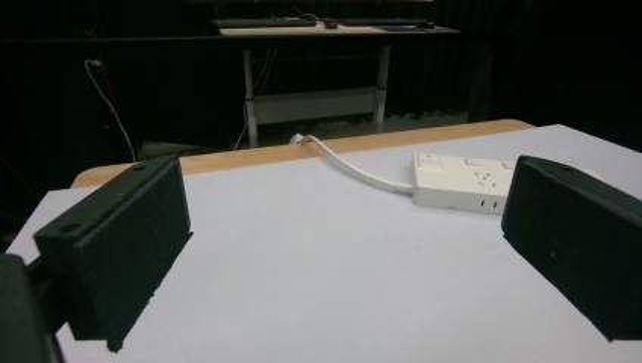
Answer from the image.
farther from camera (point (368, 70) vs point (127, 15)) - point (368, 70)
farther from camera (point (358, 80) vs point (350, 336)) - point (358, 80)
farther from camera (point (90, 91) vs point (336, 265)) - point (90, 91)
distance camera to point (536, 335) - 0.22 metres
